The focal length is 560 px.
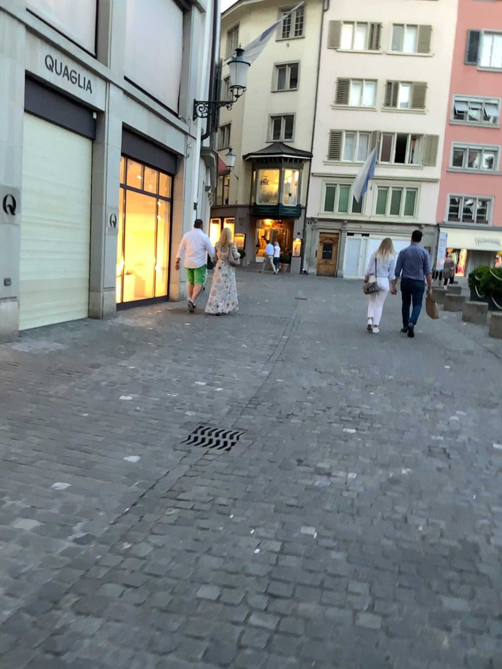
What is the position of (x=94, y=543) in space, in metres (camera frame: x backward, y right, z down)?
(-2.44, -0.68, 0.95)

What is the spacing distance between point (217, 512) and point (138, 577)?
0.65 m

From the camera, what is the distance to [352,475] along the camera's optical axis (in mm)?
3342

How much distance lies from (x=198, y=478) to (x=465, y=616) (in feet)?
5.26

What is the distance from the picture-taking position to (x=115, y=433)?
12.6 ft

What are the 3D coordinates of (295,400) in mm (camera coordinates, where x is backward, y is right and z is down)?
(-4980, 406, 650)

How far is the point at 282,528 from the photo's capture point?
105 inches

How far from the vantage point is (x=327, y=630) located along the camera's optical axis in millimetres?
1941

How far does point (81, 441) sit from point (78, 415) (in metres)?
0.53

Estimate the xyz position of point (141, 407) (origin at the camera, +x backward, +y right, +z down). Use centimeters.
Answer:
(-448, -87, 65)

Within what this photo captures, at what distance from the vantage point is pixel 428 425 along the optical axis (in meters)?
4.44

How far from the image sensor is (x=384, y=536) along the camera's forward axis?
2.62 m

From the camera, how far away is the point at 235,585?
218 cm

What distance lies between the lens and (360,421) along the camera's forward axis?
4465 mm

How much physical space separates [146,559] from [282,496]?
0.91m

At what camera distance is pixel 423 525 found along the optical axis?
9.00 feet

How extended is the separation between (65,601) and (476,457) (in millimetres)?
2822
